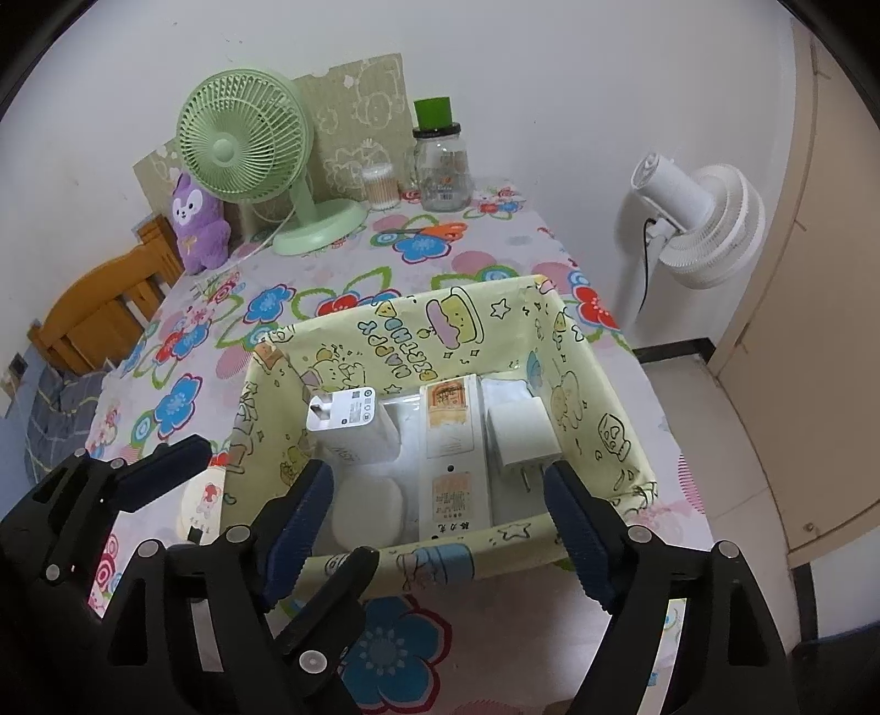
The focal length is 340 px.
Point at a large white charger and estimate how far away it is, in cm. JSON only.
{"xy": [352, 424], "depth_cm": 19.4}
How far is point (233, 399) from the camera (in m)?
0.31
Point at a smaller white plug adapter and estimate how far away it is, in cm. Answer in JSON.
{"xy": [520, 435], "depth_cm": 20.8}
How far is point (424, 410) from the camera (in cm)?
23.7
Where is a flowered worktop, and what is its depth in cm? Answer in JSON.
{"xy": [341, 275], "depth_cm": 41.3}
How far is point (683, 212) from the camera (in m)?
0.44
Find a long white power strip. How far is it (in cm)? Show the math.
Position in the image: (454, 457)
Opposite edges: (420, 459), (485, 455)
Span in pixels = √((485 − 420)² + (459 − 455)²) = 65 px
Actual span ≈ 4.2 cm
Distance = focal length × actual span ÷ span in pixels = 340 × 4.2 ÷ 65 = 22.0 cm
